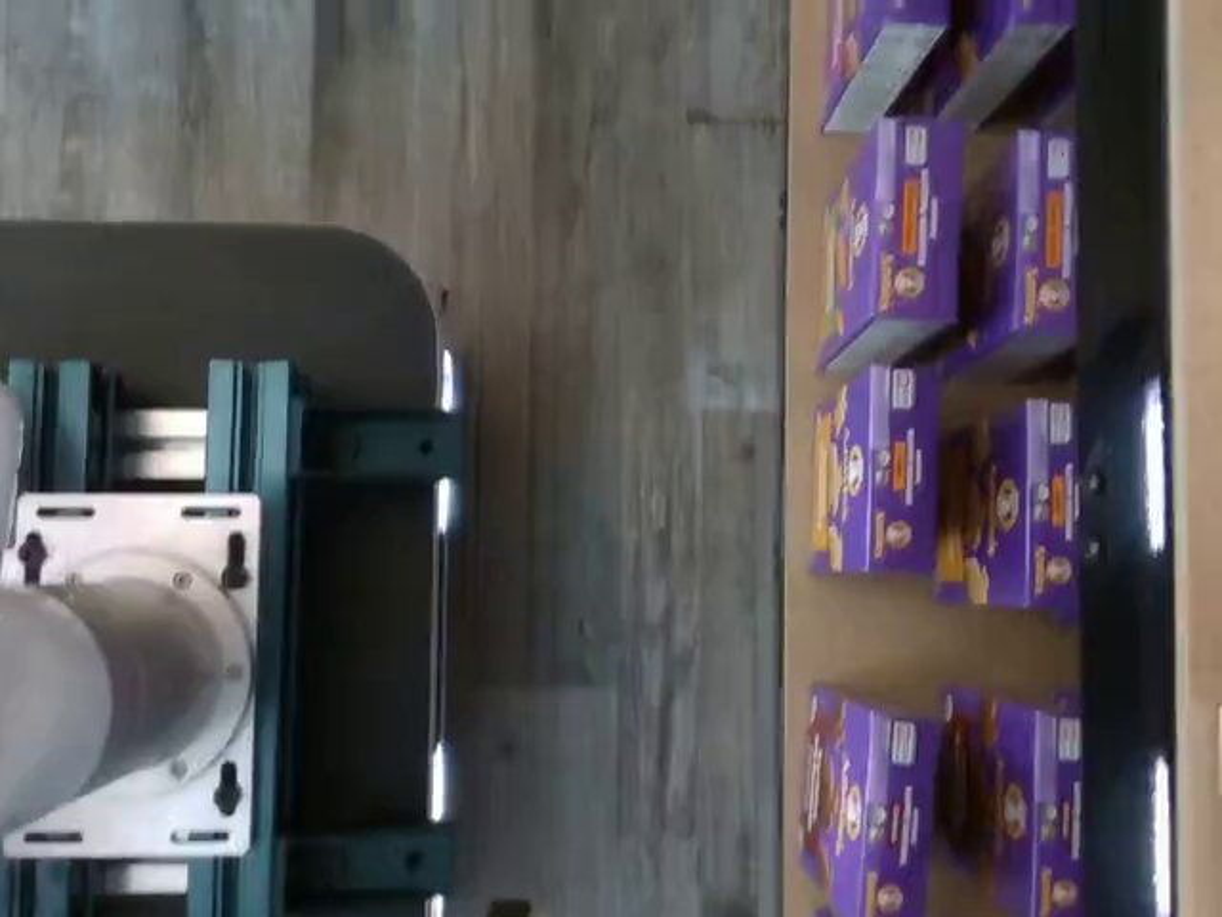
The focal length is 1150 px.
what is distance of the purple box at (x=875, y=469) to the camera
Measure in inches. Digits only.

30

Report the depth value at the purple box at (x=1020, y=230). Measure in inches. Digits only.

31

